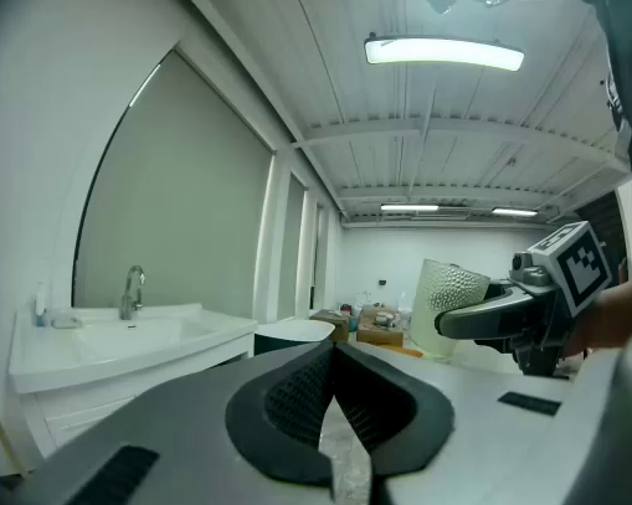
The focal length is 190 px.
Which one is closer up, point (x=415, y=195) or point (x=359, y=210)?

Point (x=415, y=195), by the look of it.

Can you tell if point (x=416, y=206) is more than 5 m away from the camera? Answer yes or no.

no

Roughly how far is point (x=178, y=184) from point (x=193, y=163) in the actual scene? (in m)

It's about 0.21 m.

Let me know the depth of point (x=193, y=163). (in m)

Looks like 1.18 m.

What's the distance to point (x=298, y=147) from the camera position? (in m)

The depth is 2.22 m.

